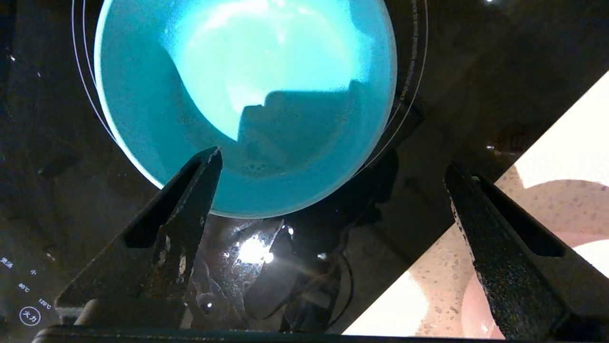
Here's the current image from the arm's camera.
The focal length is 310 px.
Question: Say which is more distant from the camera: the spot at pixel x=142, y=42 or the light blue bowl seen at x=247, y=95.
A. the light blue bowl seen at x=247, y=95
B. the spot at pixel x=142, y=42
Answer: A. the light blue bowl seen at x=247, y=95

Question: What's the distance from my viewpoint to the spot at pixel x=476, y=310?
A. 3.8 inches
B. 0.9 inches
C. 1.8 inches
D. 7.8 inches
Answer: D. 7.8 inches

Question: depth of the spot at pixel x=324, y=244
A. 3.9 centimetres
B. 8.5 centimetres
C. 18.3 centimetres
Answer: C. 18.3 centimetres

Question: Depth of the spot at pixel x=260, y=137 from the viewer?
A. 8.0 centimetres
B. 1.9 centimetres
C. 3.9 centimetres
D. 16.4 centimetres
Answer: D. 16.4 centimetres

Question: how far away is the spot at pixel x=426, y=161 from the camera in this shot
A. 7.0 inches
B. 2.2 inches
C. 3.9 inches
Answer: A. 7.0 inches

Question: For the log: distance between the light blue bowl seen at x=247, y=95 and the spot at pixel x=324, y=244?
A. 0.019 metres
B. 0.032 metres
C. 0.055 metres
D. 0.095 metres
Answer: D. 0.095 metres

